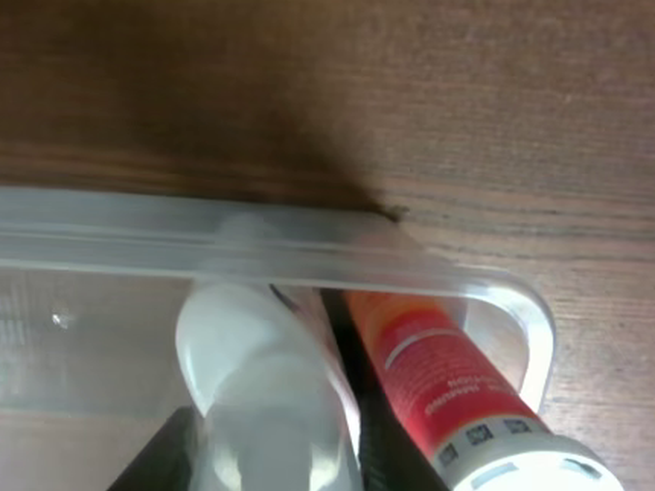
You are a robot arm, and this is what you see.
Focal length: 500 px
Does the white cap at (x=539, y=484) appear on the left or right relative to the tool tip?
Right, judging by the image.
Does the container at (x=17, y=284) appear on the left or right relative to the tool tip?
Left, judging by the image.
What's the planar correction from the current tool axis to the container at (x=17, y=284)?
Go 11.1 centimetres to the left and 3.5 centimetres down.
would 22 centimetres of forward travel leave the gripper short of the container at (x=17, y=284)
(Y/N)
N.
